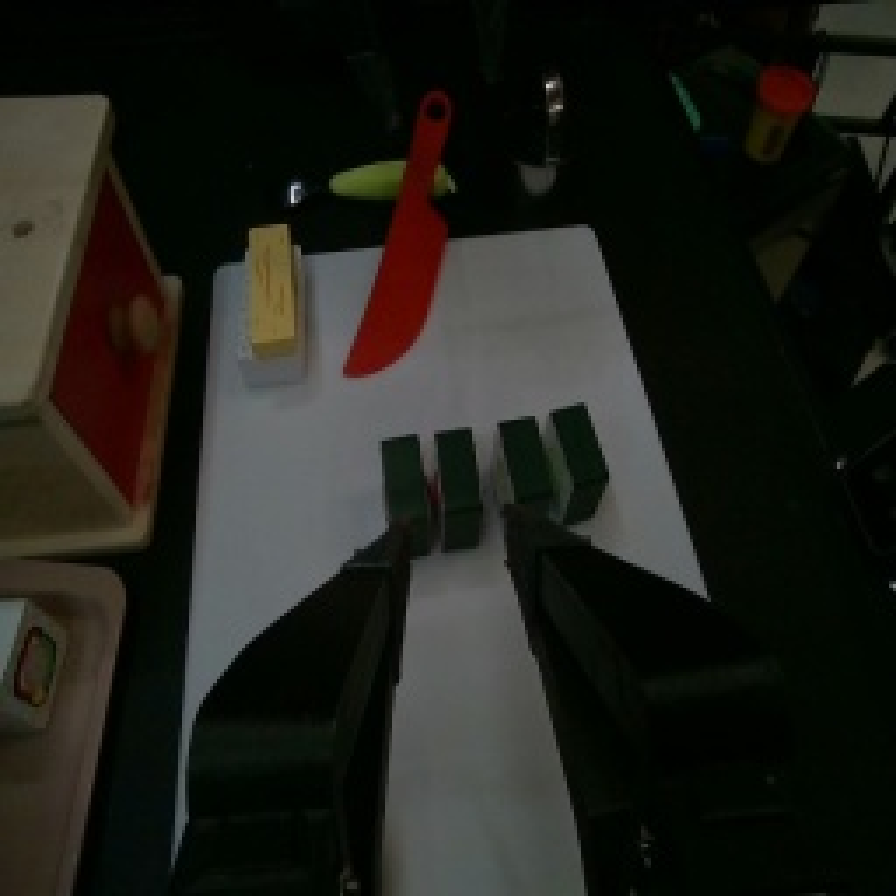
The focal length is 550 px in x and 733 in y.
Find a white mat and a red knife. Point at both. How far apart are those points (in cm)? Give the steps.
White mat: at (614, 379), depth ≈ 33.9 cm
Red knife: at (400, 257), depth ≈ 37.0 cm
Difference in the image plane ≈ 14.9 cm
Depth difference = 37.0 − 33.9 = 3.1 cm
Straight-line distance = √(difference in the image plane² + depth difference²) = √(14.9² + 3.1²) = 15.2 cm
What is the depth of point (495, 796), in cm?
24.9
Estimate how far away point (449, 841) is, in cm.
24.2
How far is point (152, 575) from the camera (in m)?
0.288
